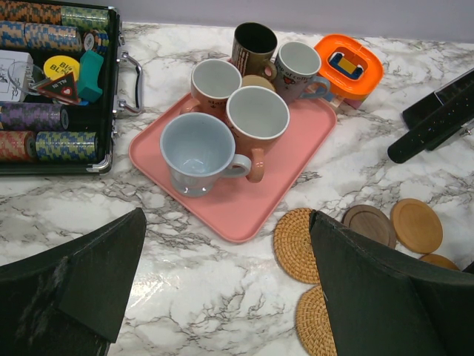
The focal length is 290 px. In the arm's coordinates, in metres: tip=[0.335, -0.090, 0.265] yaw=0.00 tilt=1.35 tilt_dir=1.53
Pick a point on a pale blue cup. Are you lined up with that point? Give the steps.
Pale blue cup: pixel (196, 142)
Spot straight below the gripper: (194, 283)
Error right in the picture ≈ -0.013 m
Error up in the picture ≈ 0.168 m
Picture right, in the arm's axes = (cos(yaw), sin(yaw)) = (cos(0.00), sin(0.00)) = (1.000, 0.000)
Picture up, in the arm's axes = (-sin(yaw), cos(yaw)) = (0.000, 1.000)
Move = error right × picture right + error up × picture up = -0.013 × (1.000, 0.000) + 0.168 × (0.000, 1.000) = (-0.013, 0.168) m
New position = tip + move = (0.335, -0.090) + (-0.013, 0.168) = (0.322, 0.078) m
Distance to move = √((-0.013)² + 0.168²) = 0.169 m
Lined up (within 0.02 m)? 0.169 ≥ 0.02, so no
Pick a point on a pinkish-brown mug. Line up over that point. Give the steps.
Pinkish-brown mug: pixel (257, 114)
Spot straight below the gripper: (194, 283)
Error right in the picture ≈ 0.064 m
Error up in the picture ≈ 0.208 m
Picture right, in the arm's axes = (cos(yaw), sin(yaw)) = (cos(0.00), sin(0.00)) = (1.000, 0.000)
Picture up, in the arm's axes = (-sin(yaw), cos(yaw)) = (0.000, 1.000)
Move = error right × picture right + error up × picture up = 0.064 × (1.000, 0.000) + 0.208 × (0.000, 1.000) = (0.064, 0.208) m
New position = tip + move = (0.335, -0.090) + (0.064, 0.208) = (0.399, 0.118) m
Distance to move = √(0.064² + 0.208²) = 0.218 m
Lined up before the move (within 0.02 m)? 0.218 ≥ 0.02, so no
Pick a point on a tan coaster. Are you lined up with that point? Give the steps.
Tan coaster: pixel (292, 239)
Spot straight below the gripper: (194, 283)
Error right in the picture ≈ 0.132 m
Error up in the picture ≈ 0.062 m
Picture right, in the arm's axes = (cos(yaw), sin(yaw)) = (cos(0.00), sin(0.00)) = (1.000, 0.000)
Picture up, in the arm's axes = (-sin(yaw), cos(yaw)) = (0.000, 1.000)
Move = error right × picture right + error up × picture up = 0.132 × (1.000, 0.000) + 0.062 × (0.000, 1.000) = (0.132, 0.062) m
New position = tip + move = (0.335, -0.090) + (0.132, 0.062) = (0.467, -0.028) m
Distance to move = √(0.132² + 0.062²) = 0.146 m
Lined up (within 0.02 m)? 0.146 ≥ 0.02, so no
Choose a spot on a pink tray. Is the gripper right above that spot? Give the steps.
Pink tray: pixel (238, 207)
Spot straight below the gripper: (194, 283)
Error right in the picture ≈ 0.054 m
Error up in the picture ≈ 0.105 m
Picture right, in the arm's axes = (cos(yaw), sin(yaw)) = (cos(0.00), sin(0.00)) = (1.000, 0.000)
Picture up, in the arm's axes = (-sin(yaw), cos(yaw)) = (0.000, 1.000)
Move = error right × picture right + error up × picture up = 0.054 × (1.000, 0.000) + 0.105 × (0.000, 1.000) = (0.054, 0.105) m
New position = tip + move = (0.335, -0.090) + (0.054, 0.105) = (0.389, 0.015) m
Distance to move = √(0.054² + 0.105²) = 0.118 m
Lined up (within 0.02 m)? 0.118 ≥ 0.02, so no
